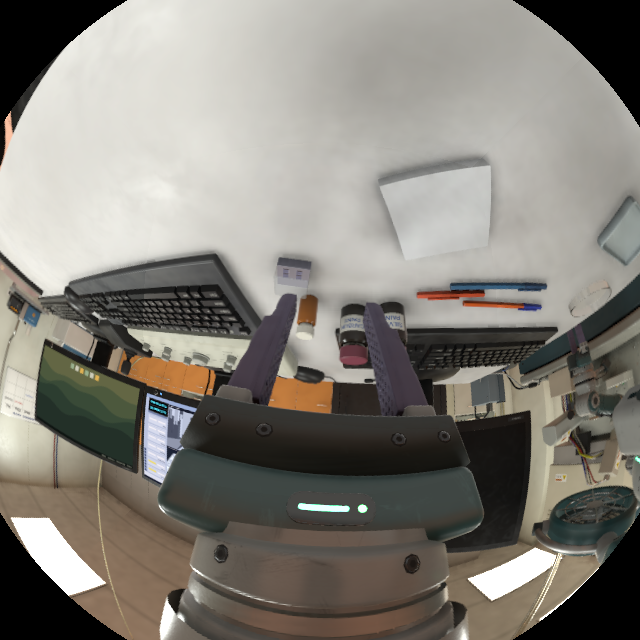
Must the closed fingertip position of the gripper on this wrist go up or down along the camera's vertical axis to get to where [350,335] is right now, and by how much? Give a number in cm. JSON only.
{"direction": "down", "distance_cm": 2.6}

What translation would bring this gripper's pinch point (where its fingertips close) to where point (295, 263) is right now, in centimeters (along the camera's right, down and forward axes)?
(-3.1, -4.4, 3.7)

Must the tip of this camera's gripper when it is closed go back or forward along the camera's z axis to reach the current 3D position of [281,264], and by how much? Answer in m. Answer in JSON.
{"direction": "forward", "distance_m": 0.034}

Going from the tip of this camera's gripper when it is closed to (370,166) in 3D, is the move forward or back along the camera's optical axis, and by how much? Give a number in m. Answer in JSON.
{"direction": "back", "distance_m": 0.051}

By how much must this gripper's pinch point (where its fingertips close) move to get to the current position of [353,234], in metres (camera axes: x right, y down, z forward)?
(0.019, -0.061, 0.006)

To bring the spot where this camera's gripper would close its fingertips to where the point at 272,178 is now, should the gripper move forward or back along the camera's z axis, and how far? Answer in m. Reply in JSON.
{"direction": "back", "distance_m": 0.037}

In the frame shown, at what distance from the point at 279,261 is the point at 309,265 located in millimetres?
28

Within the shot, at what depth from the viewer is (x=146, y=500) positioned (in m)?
1.774

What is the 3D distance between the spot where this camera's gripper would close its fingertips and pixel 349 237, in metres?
0.062

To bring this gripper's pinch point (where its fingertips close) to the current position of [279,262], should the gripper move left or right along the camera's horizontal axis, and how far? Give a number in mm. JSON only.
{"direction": "left", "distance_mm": 46}

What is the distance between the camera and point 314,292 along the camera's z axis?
257 millimetres

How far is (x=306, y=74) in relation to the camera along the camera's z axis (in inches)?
2.59

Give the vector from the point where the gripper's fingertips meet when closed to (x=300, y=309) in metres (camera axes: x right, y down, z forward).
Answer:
(-0.030, -0.003, 0.087)

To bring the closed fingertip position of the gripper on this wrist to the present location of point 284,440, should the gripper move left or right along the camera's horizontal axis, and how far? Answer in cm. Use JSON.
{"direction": "left", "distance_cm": 1.7}

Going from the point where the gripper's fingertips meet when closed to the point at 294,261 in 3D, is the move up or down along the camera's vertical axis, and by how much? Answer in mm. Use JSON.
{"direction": "up", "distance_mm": 46}

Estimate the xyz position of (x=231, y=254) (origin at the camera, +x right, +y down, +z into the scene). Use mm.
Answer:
(-88, -65, 206)

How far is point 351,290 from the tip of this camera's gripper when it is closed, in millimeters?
87

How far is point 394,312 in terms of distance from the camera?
248mm
